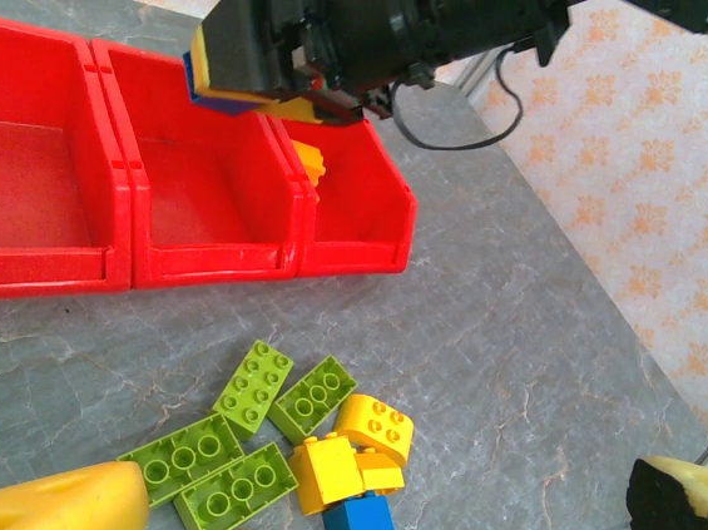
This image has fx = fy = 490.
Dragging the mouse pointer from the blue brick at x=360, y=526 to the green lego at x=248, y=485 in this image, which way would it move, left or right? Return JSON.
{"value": "left"}
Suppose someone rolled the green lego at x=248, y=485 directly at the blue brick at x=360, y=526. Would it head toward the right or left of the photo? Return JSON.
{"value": "right"}
